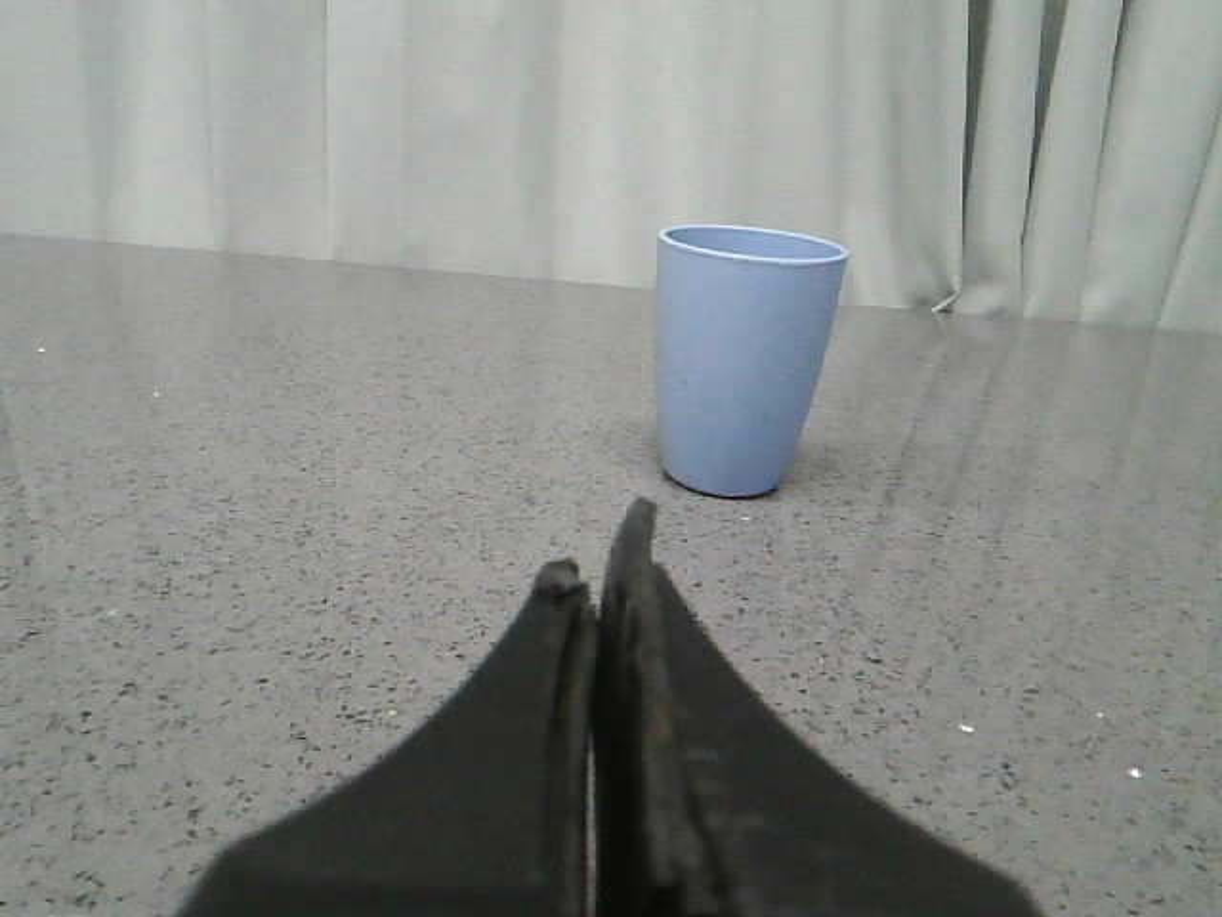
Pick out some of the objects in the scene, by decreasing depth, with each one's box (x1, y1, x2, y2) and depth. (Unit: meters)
white curtain: [0, 0, 1222, 332], 0.759 m
light blue plastic cup: [655, 225, 848, 497], 0.360 m

